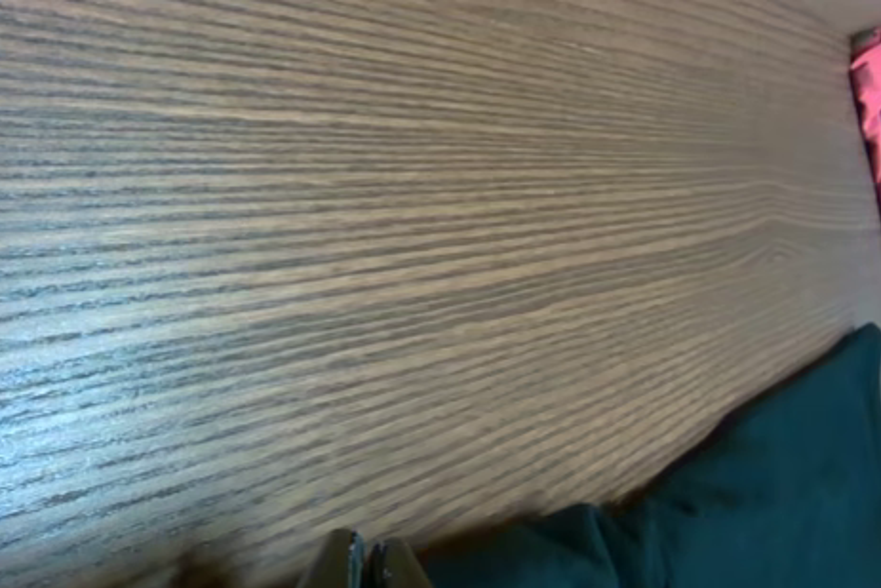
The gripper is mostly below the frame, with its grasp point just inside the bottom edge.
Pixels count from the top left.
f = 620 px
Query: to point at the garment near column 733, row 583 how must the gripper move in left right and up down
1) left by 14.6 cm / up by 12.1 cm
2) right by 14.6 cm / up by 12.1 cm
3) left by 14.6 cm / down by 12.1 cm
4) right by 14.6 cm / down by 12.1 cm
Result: 4
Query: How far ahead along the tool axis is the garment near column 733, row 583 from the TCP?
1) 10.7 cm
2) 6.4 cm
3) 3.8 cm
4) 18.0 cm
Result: 1
